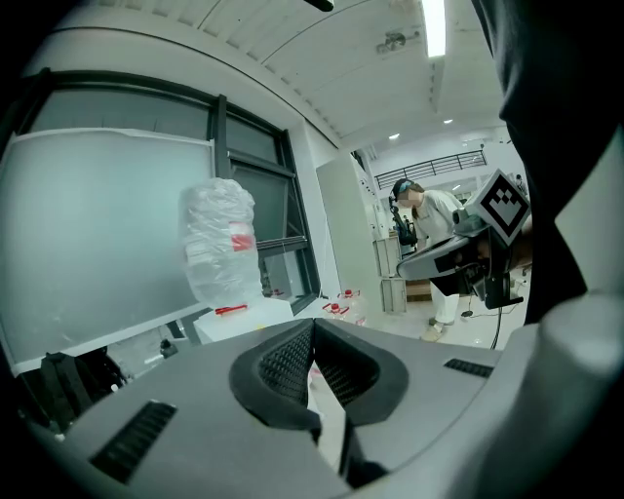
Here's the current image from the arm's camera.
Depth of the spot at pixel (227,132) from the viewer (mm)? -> 1198 mm.
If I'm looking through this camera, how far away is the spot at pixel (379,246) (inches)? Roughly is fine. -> 62 in.
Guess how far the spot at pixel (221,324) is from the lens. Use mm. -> 412 mm.
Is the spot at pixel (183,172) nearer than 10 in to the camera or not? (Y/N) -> N.
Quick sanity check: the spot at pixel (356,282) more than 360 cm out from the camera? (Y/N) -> N.
